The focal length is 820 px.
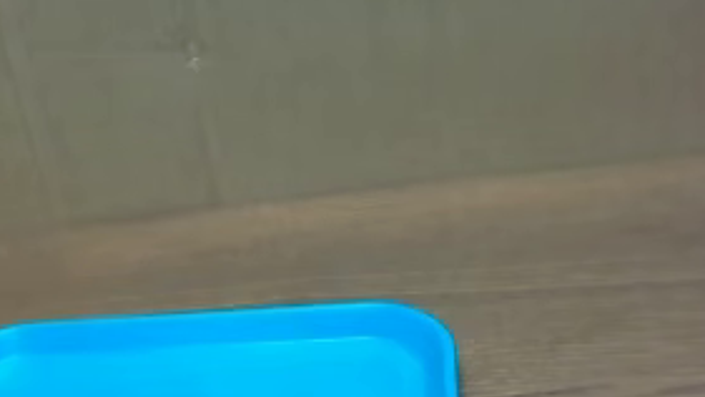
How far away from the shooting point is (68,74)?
2.031 ft

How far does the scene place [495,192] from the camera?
615 mm

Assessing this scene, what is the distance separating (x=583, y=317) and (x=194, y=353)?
21.4 cm

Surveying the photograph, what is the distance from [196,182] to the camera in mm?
649

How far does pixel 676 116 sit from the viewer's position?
61.1cm

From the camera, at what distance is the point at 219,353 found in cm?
45.9

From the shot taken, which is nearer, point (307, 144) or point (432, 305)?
point (432, 305)

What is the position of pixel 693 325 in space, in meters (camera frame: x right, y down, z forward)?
(0.170, 0.065, 0.438)

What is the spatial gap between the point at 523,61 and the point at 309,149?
0.166m

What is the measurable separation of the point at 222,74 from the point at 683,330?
1.171ft

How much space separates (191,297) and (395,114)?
0.207 metres

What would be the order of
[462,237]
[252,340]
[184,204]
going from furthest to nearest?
[184,204]
[462,237]
[252,340]

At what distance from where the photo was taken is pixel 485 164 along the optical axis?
632 millimetres

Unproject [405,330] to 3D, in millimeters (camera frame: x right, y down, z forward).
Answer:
(27, 71, 445)

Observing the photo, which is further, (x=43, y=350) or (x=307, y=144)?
(x=307, y=144)

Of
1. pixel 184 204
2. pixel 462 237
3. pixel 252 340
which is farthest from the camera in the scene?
pixel 184 204

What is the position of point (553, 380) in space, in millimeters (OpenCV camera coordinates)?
(95, 88, 409)

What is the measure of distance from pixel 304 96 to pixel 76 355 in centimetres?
25.9

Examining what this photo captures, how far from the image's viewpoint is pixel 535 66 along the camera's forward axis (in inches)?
23.69

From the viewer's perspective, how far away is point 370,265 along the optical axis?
0.539 metres

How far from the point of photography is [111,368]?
459 millimetres

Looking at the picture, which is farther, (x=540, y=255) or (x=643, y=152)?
(x=643, y=152)

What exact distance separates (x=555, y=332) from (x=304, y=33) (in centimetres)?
28.2
